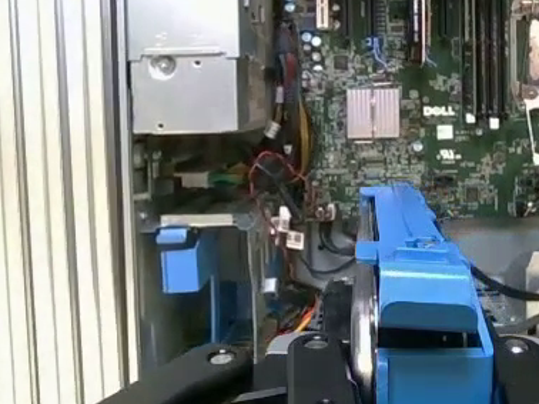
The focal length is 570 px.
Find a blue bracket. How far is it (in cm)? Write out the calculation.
Pixel: (434, 393)
Edges: (378, 325), (483, 314)
Span in the image = √((483 − 378)² + (325 − 314)²) = 106 px
Actual span ≈ 1.9 cm
Distance = focal length × actual span ÷ span in the image = 570 × 1.9 ÷ 106 = 10.2 cm
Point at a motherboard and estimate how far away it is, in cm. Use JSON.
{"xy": [475, 16], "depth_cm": 48.6}
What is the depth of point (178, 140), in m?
0.391
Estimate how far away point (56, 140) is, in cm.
51.7
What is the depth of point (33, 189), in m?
0.519
